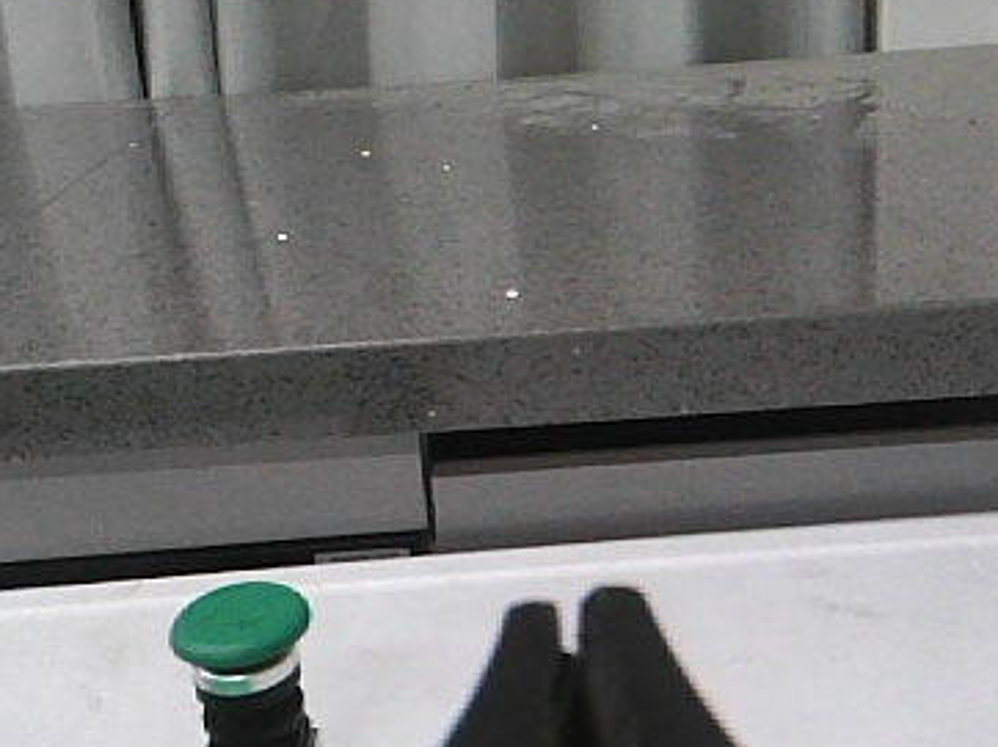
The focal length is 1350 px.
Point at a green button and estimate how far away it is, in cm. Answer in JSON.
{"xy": [243, 627], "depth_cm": 37.9}
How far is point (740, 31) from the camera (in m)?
1.143
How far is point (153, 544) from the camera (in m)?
0.569
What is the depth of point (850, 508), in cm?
57.5
